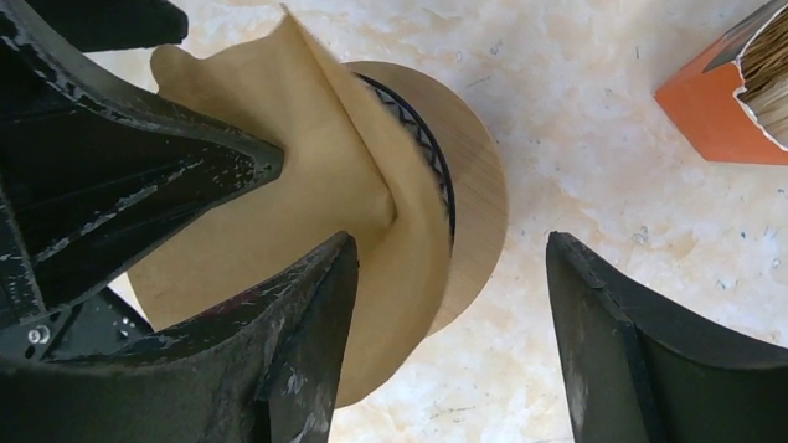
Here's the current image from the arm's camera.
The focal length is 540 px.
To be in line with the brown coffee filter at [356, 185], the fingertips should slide 3.2 centimetres left.
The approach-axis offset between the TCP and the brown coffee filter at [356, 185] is 2.8 centimetres.
